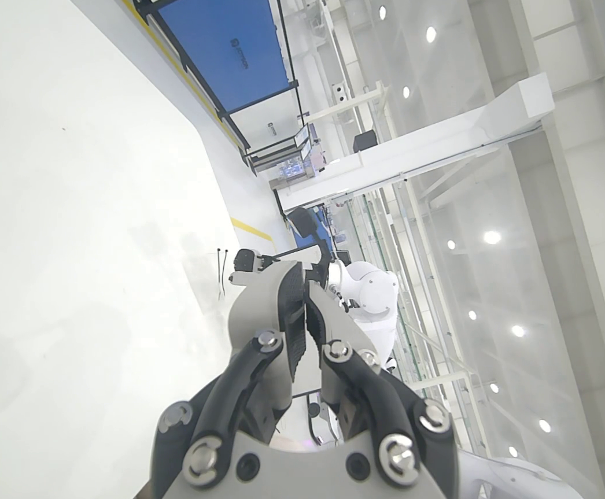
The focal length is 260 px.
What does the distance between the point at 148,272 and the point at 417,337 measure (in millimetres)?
4920

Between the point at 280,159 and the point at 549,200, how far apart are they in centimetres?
302.3

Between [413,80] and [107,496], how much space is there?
4.91m

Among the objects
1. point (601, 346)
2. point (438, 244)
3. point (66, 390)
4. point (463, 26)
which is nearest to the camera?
point (66, 390)

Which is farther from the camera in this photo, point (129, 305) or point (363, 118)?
point (363, 118)

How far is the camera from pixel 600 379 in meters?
2.65

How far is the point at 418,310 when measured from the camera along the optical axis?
439.1 cm

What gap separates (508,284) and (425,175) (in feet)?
6.30

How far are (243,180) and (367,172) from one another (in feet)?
5.04

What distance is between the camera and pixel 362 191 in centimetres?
345.4

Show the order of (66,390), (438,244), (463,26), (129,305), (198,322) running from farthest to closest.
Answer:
1. (438,244)
2. (463,26)
3. (198,322)
4. (129,305)
5. (66,390)

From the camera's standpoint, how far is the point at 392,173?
3.15m

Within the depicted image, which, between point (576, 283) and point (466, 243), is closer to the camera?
point (576, 283)

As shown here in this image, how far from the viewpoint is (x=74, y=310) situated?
0.22 m

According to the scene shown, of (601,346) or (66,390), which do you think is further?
(601,346)

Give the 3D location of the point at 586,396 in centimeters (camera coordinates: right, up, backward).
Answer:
(318.2, -165.4, -274.3)

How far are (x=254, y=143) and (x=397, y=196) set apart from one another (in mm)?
2570

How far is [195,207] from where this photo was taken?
51.9 centimetres

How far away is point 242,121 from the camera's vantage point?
259.4 cm

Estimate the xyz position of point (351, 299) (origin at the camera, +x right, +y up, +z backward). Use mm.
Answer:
(84, -87, -431)

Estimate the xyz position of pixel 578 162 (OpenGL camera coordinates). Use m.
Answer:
(2.706, 0.839, -2.631)

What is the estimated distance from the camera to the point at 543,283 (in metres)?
2.98

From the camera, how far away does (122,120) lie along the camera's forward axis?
377mm
